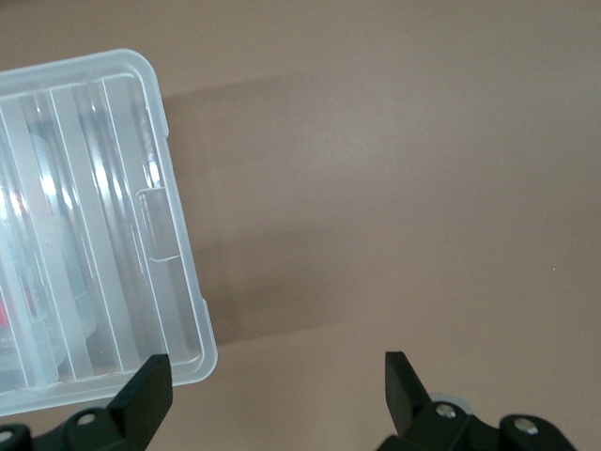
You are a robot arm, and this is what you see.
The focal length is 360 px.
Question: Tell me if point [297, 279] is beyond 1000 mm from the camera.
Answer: No

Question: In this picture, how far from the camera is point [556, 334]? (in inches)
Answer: 24.6 in or so.

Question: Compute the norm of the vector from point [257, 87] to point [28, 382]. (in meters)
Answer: Somewhere around 0.512 m.

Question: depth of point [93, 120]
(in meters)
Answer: About 0.421 m.

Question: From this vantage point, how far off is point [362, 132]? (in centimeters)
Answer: It's 58.4 cm away.

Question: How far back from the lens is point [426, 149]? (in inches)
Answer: Around 23.1 in.

